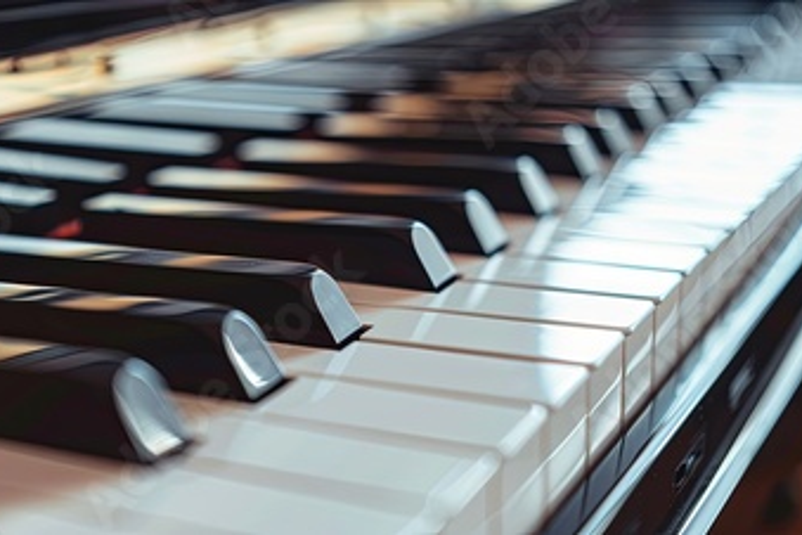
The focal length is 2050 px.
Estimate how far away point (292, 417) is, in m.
0.277
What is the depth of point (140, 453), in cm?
26.1
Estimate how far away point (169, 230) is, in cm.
34.7
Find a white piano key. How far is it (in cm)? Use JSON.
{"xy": [542, 313], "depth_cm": 32.3}
